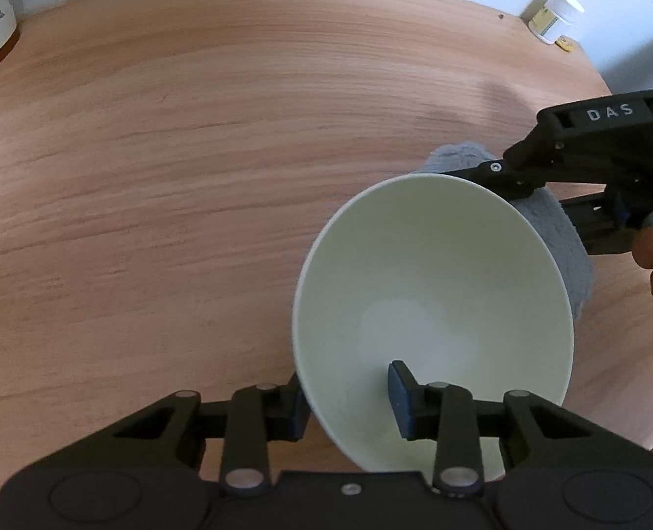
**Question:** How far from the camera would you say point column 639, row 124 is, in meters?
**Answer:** 0.090 m

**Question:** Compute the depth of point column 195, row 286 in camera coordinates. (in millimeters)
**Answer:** 172 mm

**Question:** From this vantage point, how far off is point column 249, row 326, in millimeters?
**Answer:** 173 mm

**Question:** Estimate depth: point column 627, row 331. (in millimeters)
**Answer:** 228 mm

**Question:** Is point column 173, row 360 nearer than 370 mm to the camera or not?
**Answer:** Yes

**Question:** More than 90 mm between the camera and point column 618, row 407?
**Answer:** Yes

